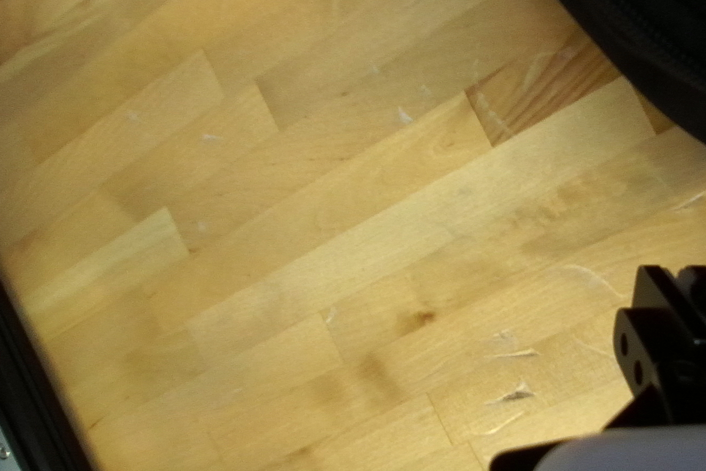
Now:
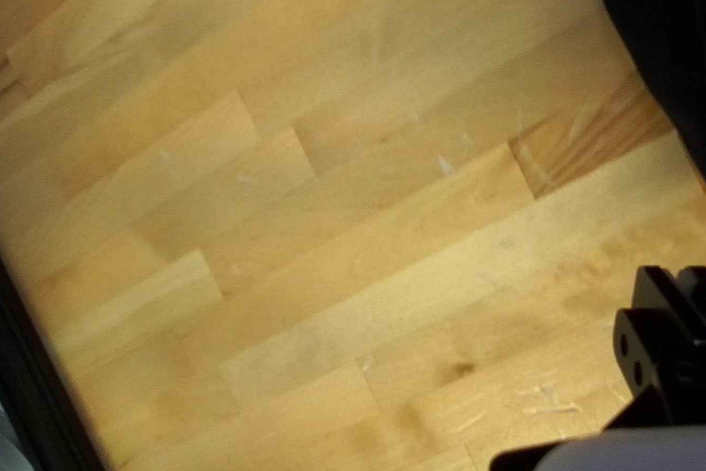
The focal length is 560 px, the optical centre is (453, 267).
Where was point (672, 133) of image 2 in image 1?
[621, 77]
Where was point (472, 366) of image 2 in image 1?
[433, 314]
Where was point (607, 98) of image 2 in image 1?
[561, 45]
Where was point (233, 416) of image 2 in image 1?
[200, 374]
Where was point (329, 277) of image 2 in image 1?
[293, 231]
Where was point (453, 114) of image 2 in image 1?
[411, 65]
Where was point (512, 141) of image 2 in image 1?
[469, 90]
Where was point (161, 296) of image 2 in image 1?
[129, 256]
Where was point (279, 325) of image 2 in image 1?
[245, 280]
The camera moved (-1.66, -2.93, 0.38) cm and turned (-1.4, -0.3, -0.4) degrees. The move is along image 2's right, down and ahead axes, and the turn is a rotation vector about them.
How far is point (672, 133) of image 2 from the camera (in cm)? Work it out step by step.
In image 1: (621, 77)
Lens distortion: small
With the camera's turn undone = (621, 77) rotated by (1.4, 0.3, 0.4) degrees = (627, 62)
Disparity in y = 62 - 133 = -71 px
Pixels from centre = 62 - 267 = -205 px
Depth = (focal length × move down - pixels from centre × move ahead) / disparity = (560 × (-2.93) - (-205) × 0.38) / (-71) = (-1640.8 - (-77.9)) / (-71) = -1562.9 / (-71) = 22.0 cm
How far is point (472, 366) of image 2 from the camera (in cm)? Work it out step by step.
In image 1: (433, 314)
Lens distortion: small
With the camera's turn undone = (433, 314) rotated by (1.4, 0.3, 0.4) degrees = (436, 300)
Disparity in y = 300 - 366 = -66 px
Pixels from centre = 300 - 267 = 33 px
Depth = (focal length × move down - pixels from centre × move ahead) / disparity = (560 × (-2.93) - 33 × 0.38) / (-66) = (-1640.8 - 12.54) / (-66) = -1653.34 / (-66) = 25.1 cm
